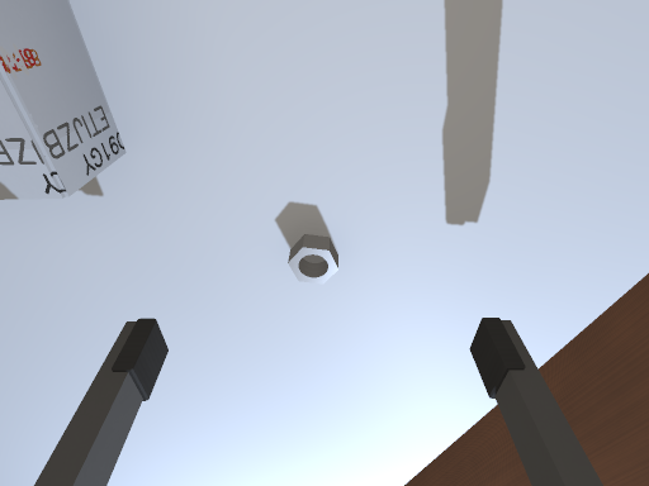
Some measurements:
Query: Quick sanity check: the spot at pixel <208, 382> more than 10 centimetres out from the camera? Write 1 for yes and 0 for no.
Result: 1
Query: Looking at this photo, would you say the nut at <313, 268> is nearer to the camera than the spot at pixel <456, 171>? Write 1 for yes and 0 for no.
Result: 0
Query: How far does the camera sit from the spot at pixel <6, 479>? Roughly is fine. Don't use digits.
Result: twenty-seven centimetres
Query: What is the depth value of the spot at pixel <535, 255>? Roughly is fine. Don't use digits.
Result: thirteen centimetres
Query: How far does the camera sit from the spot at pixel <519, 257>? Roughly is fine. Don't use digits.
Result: thirteen centimetres
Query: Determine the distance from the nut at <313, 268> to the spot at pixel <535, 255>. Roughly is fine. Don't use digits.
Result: eight centimetres
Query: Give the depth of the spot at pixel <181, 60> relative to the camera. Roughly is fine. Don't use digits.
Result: ten centimetres
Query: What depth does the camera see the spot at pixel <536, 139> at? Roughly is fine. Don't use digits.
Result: eleven centimetres
